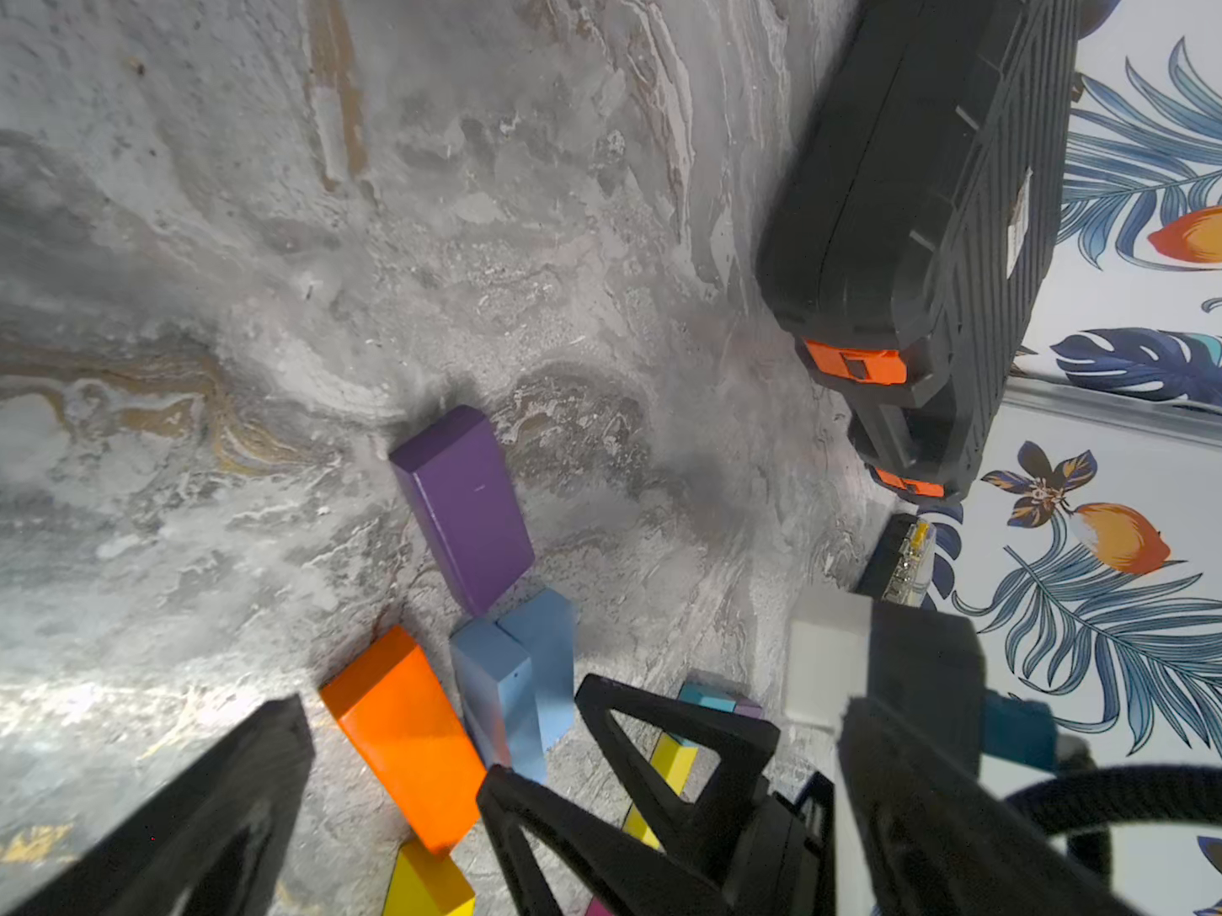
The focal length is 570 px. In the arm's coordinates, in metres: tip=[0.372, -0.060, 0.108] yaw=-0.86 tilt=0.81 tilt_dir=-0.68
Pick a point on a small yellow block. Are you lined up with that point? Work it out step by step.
Small yellow block: at (431, 895)
Where the gripper would land if lowered straight down: (326, 525)
Gap right in the picture ~ 0.007 m
Gap up in the picture ~ -0.127 m
Picture right, in the arm's axes = (cos(yaw), sin(yaw)) = (cos(-0.86), sin(-0.86)) = (0.652, -0.758)
Picture up, in the arm's axes = (-sin(yaw), cos(yaw)) = (0.758, 0.652)
Move = gap right * picture right + gap up * picture up = 0.007 * (0.652, -0.758) + (-0.127) * (0.758, 0.652) = (-0.092, -0.088) m
Goal = tip + move = (0.372, -0.060) + (-0.092, -0.088) = (0.280, -0.148) m
Length of the move = sqrt((-0.092)**2 + (-0.088)**2) = 0.127 m
Lined up (within 0.02 m)? 0.127 >= 0.02, so no
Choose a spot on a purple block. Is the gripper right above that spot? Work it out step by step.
Purple block: at (448, 464)
Where the gripper would land if lowered straight down: (326, 525)
Gap right in the picture ~ 0.031 m
Gap up in the picture ~ 0.012 m
Picture right, in the arm's axes = (cos(yaw), sin(yaw)) = (cos(-0.86), sin(-0.86)) = (0.652, -0.758)
Picture up, in the arm's axes = (-sin(yaw), cos(yaw)) = (0.758, 0.652)
Move = gap right * picture right + gap up * picture up = 0.031 * (0.652, -0.758) + 0.012 * (0.758, 0.652) = (0.029, -0.016) m
Goal = tip + move = (0.372, -0.060) + (0.029, -0.016) = (0.401, -0.076) m
Length of the move = sqrt(0.029**2 + (-0.016)**2) = 0.033 m
Lined up (within 0.02 m)? 0.033 >= 0.02, so no
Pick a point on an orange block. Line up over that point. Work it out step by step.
Orange block: at (386, 702)
Where the gripper would land if lowered straight down: (326, 525)
Gap right in the picture ~ 0.005 m
Gap up in the picture ~ -0.053 m
Picture right, in the arm's axes = (cos(yaw), sin(yaw)) = (cos(-0.86), sin(-0.86)) = (0.652, -0.758)
Picture up, in the arm's axes = (-sin(yaw), cos(yaw)) = (0.758, 0.652)
Move = gap right * picture right + gap up * picture up = 0.005 * (0.652, -0.758) + (-0.053) * (0.758, 0.652) = (-0.037, -0.038) m
Goal = tip + move = (0.372, -0.060) + (-0.037, -0.038) = (0.335, -0.098) m
Length of the move = sqrt((-0.037)**2 + (-0.038)**2) = 0.053 m
Already lined up (within 0.02 m)? 0.053 >= 0.02, so no
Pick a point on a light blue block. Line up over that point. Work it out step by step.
Light blue block: at (538, 625)
Where the gripper would land if lowered straight down: (326, 525)
Gap right in the picture ~ 0.067 m
Gap up in the picture ~ -0.063 m
Picture right, in the arm's axes = (cos(yaw), sin(yaw)) = (cos(-0.86), sin(-0.86)) = (0.652, -0.758)
Picture up, in the arm's axes = (-sin(yaw), cos(yaw)) = (0.758, 0.652)
Move = gap right * picture right + gap up * picture up = 0.067 * (0.652, -0.758) + (-0.063) * (0.758, 0.652) = (-0.004, -0.092) m
Goal = tip + move = (0.372, -0.060) + (-0.004, -0.092) = (0.368, -0.152) m
Length of the move = sqrt((-0.004)**2 + (-0.092)**2) = 0.092 m
Already lined up (within 0.02 m)? 0.092 >= 0.02, so no
